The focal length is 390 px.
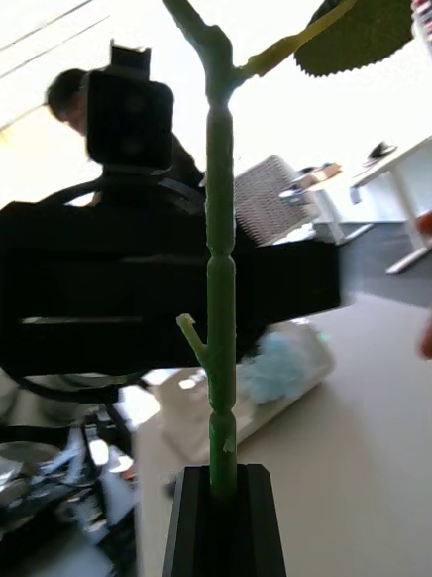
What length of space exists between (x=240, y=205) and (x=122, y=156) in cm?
469.3

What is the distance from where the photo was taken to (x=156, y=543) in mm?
674

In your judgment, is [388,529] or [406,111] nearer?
[388,529]

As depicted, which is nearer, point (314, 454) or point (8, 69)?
point (314, 454)

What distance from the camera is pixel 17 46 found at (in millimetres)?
3453

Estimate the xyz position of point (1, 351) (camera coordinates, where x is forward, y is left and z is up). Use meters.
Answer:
(0.136, 0.075, -0.022)

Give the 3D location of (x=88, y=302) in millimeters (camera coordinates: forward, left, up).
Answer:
(145, 47, -5)

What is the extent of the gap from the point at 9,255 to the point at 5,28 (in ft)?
13.93

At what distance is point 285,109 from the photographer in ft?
12.32

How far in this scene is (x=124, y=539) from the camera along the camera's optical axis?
1.77 m

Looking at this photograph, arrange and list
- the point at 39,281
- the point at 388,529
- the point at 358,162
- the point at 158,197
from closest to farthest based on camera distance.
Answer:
the point at 39,281 < the point at 158,197 < the point at 388,529 < the point at 358,162

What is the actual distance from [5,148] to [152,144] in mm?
4285

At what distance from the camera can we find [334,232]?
13.702ft

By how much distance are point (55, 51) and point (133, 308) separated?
168.10 inches

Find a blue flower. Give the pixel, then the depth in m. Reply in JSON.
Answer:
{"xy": [276, 360], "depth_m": 0.742}

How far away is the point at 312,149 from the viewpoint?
12.309 ft

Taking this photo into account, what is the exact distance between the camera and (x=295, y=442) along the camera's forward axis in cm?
70.1

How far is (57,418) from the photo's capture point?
49.5 cm
